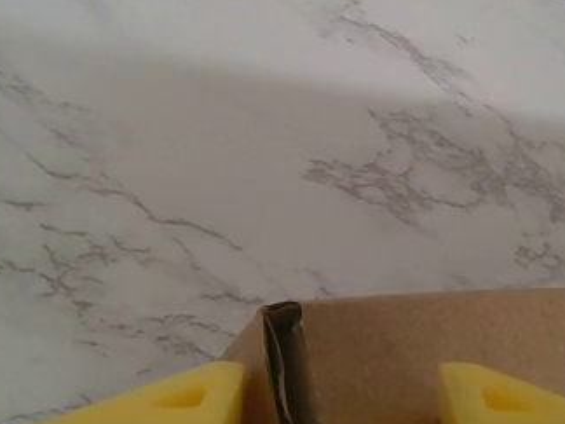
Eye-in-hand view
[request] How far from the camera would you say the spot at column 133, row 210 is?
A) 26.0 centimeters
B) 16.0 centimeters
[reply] A
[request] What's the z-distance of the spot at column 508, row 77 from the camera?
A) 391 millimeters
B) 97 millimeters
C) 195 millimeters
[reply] A
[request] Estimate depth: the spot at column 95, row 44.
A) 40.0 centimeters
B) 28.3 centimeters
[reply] B
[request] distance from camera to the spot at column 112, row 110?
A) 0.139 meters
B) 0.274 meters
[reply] B
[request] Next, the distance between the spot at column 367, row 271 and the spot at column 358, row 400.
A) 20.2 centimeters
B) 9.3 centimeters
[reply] A
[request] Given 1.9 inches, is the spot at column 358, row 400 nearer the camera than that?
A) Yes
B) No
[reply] B
